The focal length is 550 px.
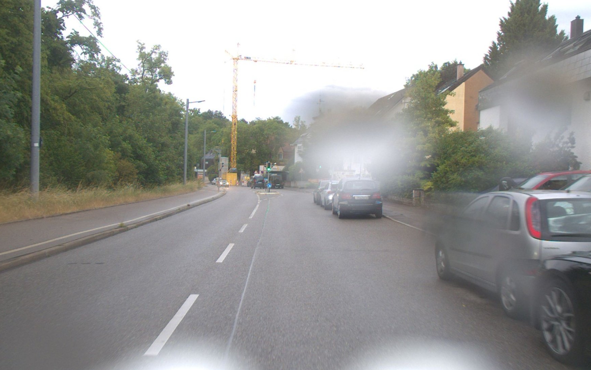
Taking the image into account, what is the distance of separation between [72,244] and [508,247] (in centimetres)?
954

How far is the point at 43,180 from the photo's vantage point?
2310 centimetres

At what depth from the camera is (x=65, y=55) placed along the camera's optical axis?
32027 millimetres

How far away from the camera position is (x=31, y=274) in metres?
8.95

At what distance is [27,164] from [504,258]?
768 inches

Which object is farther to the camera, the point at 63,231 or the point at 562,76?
the point at 562,76

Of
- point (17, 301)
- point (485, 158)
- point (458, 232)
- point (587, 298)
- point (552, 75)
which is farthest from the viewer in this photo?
point (552, 75)

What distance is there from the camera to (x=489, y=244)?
7054mm

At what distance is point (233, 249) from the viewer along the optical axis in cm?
1244

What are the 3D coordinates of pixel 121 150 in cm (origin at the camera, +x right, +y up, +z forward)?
(-1142, 218, 3591)

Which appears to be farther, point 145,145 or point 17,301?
point 145,145

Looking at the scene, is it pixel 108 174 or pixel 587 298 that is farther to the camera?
pixel 108 174

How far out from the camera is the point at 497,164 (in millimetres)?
23208

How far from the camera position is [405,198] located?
105ft

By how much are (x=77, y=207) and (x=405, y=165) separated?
23283 mm

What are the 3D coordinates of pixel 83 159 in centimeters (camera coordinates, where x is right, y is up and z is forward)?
(-1116, 127, 2887)

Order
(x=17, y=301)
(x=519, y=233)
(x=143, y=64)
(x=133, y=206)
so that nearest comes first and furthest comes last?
(x=519, y=233) < (x=17, y=301) < (x=133, y=206) < (x=143, y=64)

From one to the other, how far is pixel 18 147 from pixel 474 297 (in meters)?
18.6

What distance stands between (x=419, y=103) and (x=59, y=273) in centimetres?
3204

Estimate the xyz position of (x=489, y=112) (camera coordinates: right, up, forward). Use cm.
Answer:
(1153, 412, 3244)

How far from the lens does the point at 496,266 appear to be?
22.4 feet

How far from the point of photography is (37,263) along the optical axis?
10070 millimetres

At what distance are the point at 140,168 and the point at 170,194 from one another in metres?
3.63
